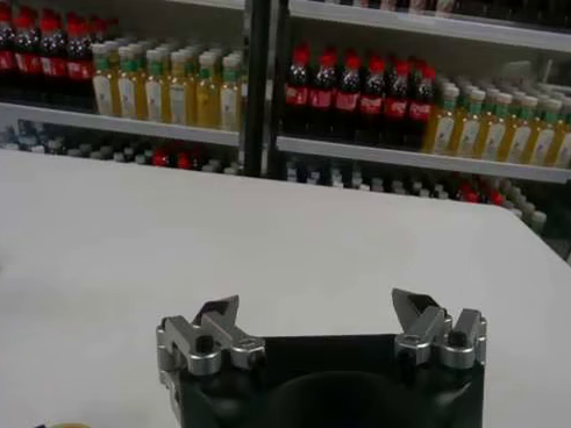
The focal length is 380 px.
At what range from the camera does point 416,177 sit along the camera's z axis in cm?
131.6

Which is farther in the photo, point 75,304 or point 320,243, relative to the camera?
point 320,243

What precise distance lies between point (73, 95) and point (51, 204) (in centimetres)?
77.5

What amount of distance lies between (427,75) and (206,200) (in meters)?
0.778

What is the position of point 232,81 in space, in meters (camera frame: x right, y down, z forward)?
(-0.149, -0.371, 1.083)

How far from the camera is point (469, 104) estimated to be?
1.033m

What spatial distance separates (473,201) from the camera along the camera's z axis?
1.116m

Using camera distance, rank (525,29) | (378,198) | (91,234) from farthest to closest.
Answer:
(525,29)
(378,198)
(91,234)

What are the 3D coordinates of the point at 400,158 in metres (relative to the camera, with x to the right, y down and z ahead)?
(0.333, -0.159, 1.082)

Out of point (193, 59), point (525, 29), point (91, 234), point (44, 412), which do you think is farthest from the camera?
point (193, 59)

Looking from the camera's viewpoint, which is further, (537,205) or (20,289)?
(537,205)

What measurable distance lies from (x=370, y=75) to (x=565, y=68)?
0.705 m

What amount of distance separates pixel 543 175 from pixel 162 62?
113.7cm

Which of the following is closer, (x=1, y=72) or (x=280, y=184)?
(x=280, y=184)

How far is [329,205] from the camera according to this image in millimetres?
572

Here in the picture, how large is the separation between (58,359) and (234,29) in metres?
1.218

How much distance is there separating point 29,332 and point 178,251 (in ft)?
0.508

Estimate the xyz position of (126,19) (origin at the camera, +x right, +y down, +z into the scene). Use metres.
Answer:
(-0.530, -0.650, 1.301)

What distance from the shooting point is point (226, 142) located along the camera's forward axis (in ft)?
3.638

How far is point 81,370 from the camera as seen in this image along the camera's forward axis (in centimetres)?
28.7

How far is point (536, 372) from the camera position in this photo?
314mm

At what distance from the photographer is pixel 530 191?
49.84 inches

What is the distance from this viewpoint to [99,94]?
1.113 meters
